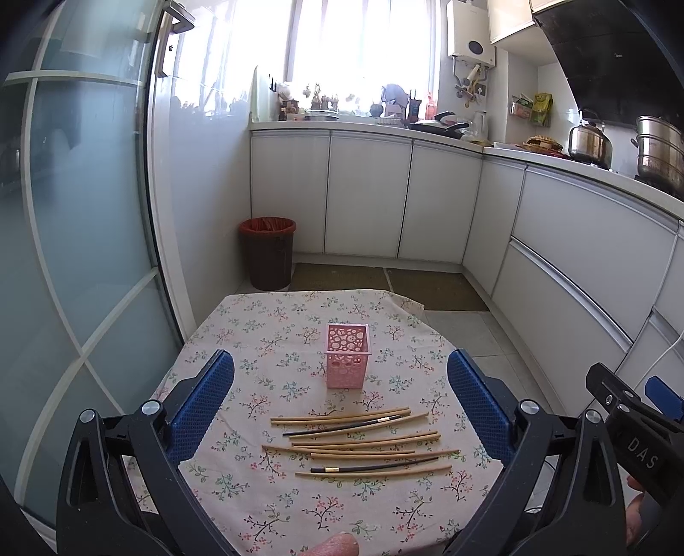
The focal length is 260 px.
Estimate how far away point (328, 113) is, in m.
1.48
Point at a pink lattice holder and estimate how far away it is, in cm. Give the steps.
Position in the image: (347, 342)
Opposite edges: (347, 388), (348, 324)
Apparent size = sqrt((348 - 347)^2 + (388 - 324)^2) = 64 px
Actual size ≈ 12.0 cm
Depth = focal length * actual size / apparent size = 260 * 12.0 / 64 = 48.8 cm
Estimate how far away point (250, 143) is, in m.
1.14
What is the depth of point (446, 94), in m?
1.42
